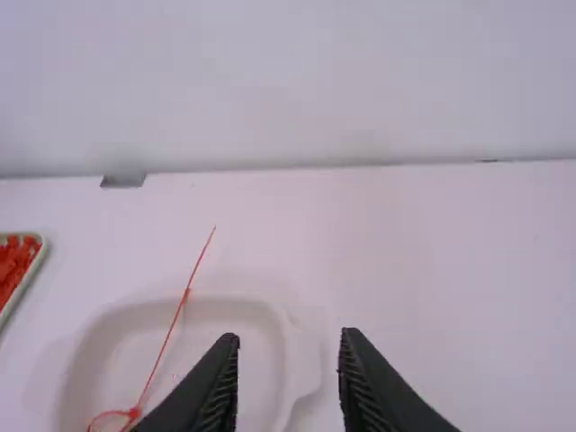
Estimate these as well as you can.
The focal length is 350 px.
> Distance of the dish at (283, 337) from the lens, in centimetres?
About 31.3 cm
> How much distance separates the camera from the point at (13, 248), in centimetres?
About 42.4 cm
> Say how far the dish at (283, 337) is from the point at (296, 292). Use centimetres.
About 8.0 cm
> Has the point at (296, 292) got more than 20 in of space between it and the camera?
No
